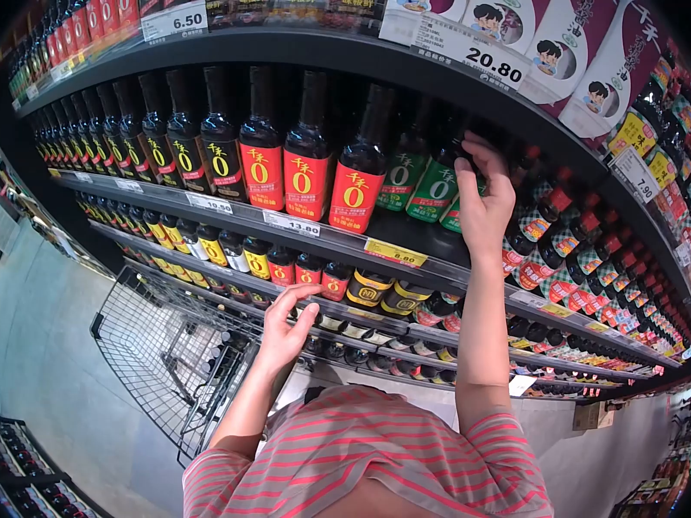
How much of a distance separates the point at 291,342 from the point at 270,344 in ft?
0.099

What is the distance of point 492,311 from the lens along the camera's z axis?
0.299m

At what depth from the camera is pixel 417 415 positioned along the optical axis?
0.289 meters

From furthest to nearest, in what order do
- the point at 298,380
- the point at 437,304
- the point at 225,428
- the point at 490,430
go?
the point at 298,380 → the point at 437,304 → the point at 225,428 → the point at 490,430

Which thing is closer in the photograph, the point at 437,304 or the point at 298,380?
the point at 437,304

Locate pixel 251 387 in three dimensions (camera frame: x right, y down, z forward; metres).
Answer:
(-0.140, 0.190, 0.344)

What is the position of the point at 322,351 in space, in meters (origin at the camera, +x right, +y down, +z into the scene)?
(-0.104, 0.423, 1.160)

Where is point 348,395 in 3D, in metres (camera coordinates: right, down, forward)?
(0.006, 0.230, 0.405)

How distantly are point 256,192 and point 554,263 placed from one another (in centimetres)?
48.6

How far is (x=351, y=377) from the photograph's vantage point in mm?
1319

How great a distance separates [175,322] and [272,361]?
2.782 feet

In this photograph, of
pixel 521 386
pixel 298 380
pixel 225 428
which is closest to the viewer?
pixel 225 428

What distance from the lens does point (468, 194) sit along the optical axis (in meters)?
0.264

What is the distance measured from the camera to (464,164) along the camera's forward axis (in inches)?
10.56

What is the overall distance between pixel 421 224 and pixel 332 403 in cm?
33.6

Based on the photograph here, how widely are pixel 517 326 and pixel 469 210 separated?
46.1cm

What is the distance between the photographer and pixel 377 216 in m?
0.446

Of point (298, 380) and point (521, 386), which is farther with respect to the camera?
point (298, 380)

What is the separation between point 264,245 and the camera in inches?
20.77

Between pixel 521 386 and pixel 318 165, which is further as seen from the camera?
pixel 521 386

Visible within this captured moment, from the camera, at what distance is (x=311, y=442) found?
0.809 ft

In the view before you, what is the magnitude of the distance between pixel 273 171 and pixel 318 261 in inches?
9.69

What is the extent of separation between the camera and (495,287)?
0.945 feet
